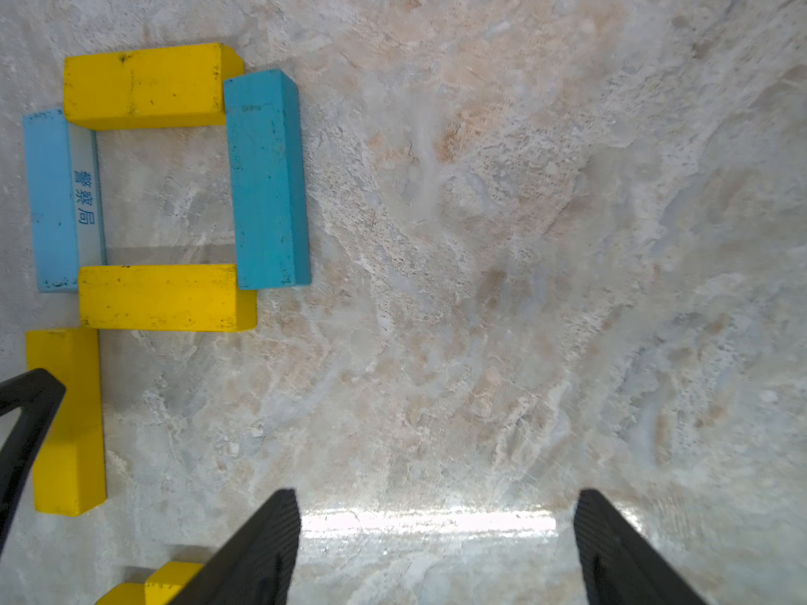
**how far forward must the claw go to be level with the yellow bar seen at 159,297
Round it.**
0.10m

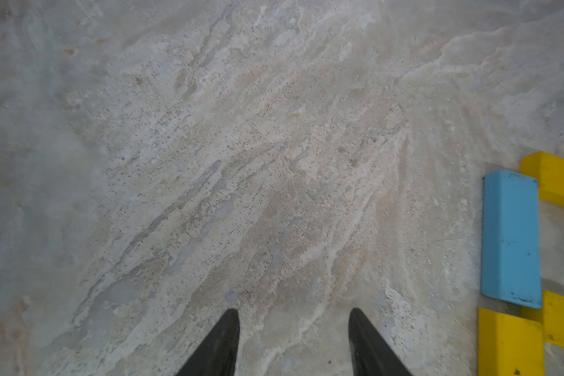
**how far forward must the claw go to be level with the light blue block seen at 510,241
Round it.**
0.06m

